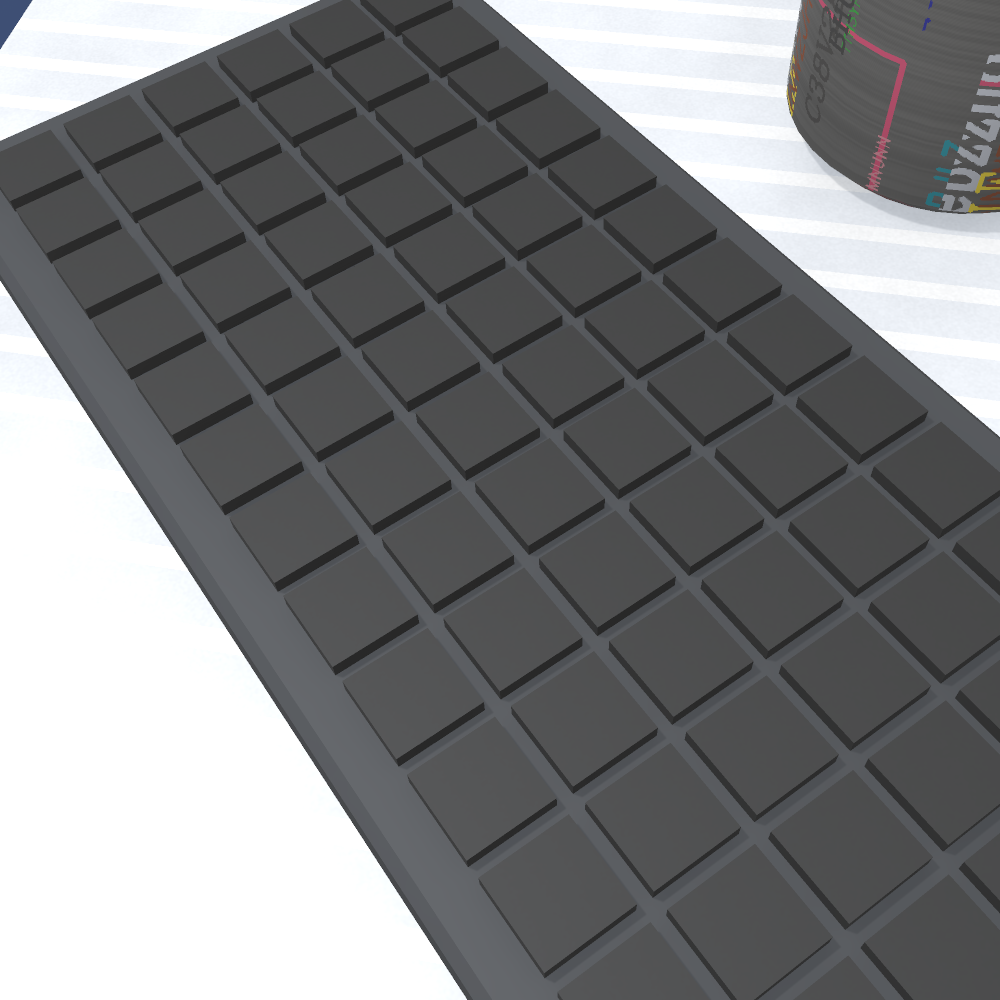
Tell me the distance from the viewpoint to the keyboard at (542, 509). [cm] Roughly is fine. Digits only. 21
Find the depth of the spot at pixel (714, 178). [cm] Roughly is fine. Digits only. 28
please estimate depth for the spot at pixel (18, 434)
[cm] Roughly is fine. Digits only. 25
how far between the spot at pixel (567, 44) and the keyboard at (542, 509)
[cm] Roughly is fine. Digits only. 15
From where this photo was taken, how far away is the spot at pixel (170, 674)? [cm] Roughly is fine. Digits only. 22
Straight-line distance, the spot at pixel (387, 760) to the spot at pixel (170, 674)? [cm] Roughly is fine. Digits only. 5
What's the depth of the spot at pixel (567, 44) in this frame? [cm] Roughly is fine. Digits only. 31
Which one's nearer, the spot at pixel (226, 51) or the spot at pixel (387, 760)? spot at pixel (387, 760)
